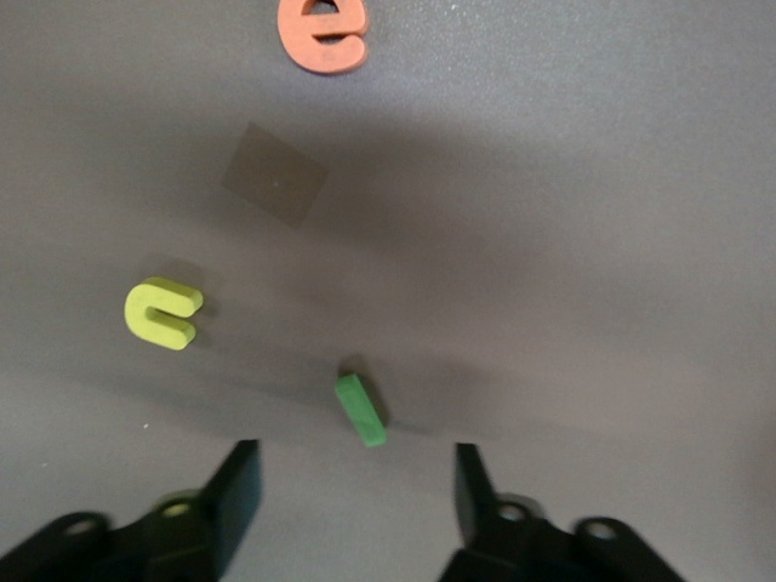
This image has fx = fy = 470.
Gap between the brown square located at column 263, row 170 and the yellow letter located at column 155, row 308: 39 mm
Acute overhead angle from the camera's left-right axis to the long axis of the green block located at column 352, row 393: 66 deg
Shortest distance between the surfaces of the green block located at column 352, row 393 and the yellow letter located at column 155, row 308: 56 mm
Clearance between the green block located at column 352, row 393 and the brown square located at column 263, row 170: 60 mm
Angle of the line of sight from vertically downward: 21 deg
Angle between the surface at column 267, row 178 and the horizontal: 0 deg
